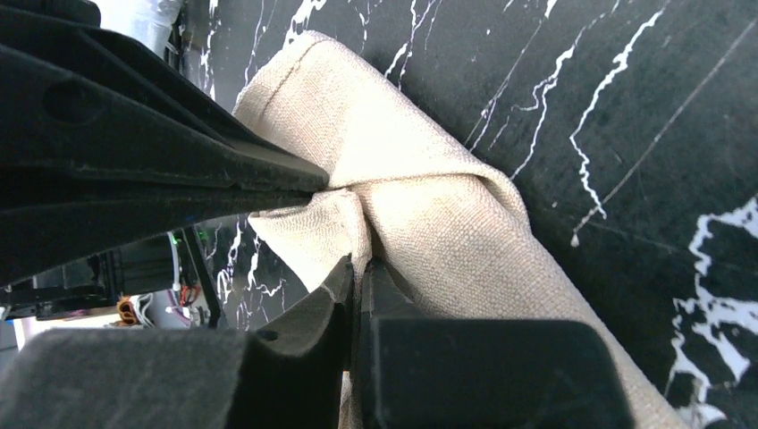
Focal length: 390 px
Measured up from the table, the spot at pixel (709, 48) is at 0.0 cm.
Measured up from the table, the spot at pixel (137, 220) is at 8.5 cm.
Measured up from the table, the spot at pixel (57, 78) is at 9.7 cm.
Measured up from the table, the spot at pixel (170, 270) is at 2.2 cm.
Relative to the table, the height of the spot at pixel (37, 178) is 10.2 cm.
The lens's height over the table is 9.8 cm.
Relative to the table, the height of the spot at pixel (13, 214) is 10.6 cm.
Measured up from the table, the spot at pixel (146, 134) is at 8.3 cm.
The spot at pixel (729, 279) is 0.0 cm above the table.
